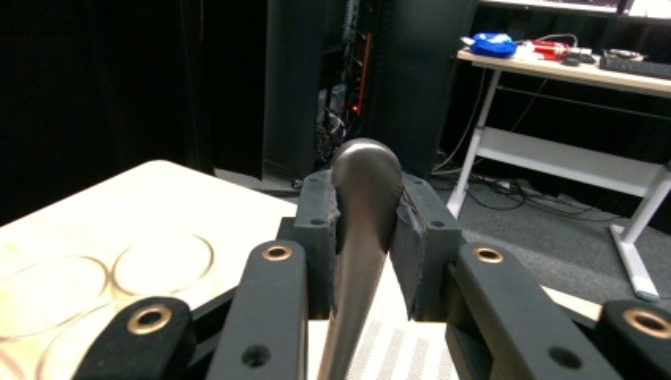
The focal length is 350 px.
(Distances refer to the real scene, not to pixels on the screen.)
The distance separating the spot at x=545, y=79 and the spot at x=578, y=129 is roughly 278 mm.
The picture puts the spot at x=545, y=79 at a depth of 1532 mm.
Relative to the camera, the spot at x=68, y=49 sits at a depth of 1022 mm.
Between the spot at x=578, y=129 and the spot at x=230, y=266, the one closer to the camera is the spot at x=230, y=266.
Measured from the camera, the spot at x=423, y=86 is 1526 mm away.
The depth of the spot at x=279, y=208 is 478 mm.
The camera sees the spot at x=417, y=233 at a depth of 81 mm.
distance from the spot at x=417, y=233 to the spot at x=279, y=208 is roughly 408 mm
